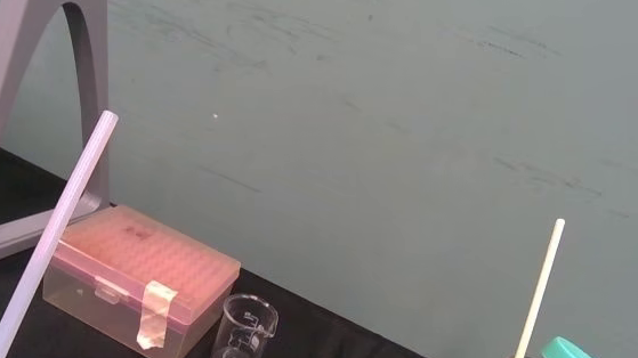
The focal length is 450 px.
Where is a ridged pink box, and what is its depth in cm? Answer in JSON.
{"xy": [142, 282], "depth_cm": 29.4}
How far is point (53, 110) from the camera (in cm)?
79.3
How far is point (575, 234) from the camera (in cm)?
59.5
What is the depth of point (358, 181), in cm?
66.9
